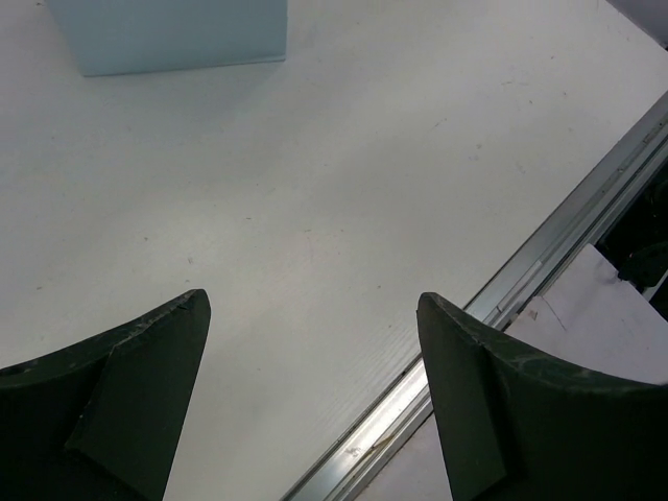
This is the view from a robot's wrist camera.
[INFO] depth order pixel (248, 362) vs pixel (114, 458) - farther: Pixel (248, 362)
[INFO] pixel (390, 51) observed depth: 47.6 centimetres
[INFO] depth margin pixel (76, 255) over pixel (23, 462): 29.3 centimetres
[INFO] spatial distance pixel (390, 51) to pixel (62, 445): 50.2 centimetres
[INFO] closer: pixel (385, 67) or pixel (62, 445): Pixel (62, 445)
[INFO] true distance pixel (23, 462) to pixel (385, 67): 48.8 centimetres
